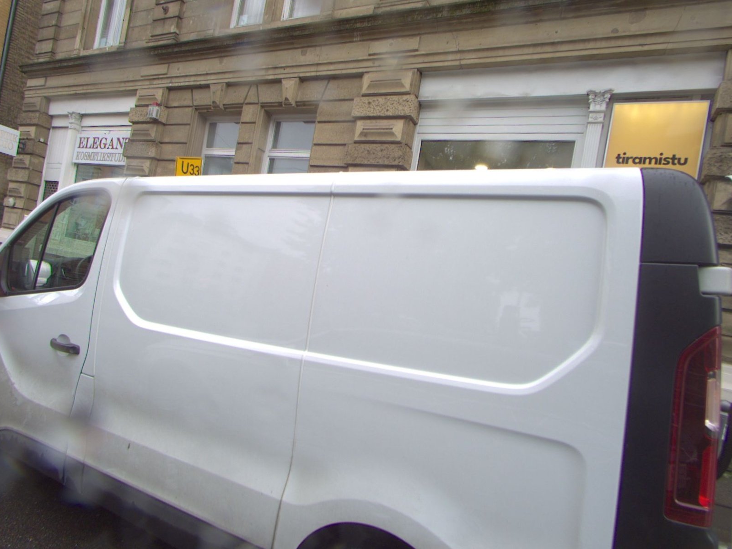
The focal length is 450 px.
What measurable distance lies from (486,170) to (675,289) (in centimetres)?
58

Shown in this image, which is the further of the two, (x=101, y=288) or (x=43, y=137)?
(x=43, y=137)

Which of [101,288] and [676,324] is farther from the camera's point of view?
[101,288]

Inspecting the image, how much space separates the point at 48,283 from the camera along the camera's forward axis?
2.65 meters

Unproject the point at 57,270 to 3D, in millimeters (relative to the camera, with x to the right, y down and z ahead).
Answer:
(-1693, -21, 2382)

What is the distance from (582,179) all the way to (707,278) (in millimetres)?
437

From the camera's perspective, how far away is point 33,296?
2.49 m

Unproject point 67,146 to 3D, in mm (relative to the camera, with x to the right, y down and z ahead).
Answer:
(-6996, -2895, 10270)

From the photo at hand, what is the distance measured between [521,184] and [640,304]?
496mm

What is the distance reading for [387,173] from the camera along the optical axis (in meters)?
1.46

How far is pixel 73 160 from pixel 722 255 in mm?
12138

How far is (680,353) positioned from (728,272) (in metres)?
0.22

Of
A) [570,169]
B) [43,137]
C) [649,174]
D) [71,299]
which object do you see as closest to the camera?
[649,174]

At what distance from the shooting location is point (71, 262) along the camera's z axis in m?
2.50

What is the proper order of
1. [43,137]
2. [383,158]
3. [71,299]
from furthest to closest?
[43,137] > [71,299] > [383,158]

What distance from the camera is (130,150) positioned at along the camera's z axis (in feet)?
29.6

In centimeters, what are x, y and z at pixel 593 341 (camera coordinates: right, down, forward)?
(64, 18, 131)

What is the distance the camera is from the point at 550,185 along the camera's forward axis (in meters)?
1.23

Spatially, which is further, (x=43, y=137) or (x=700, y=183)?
(x=43, y=137)

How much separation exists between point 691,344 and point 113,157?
1094 cm

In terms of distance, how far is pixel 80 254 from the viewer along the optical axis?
2.21 metres

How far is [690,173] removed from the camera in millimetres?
1253

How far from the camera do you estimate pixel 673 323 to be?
1204 mm
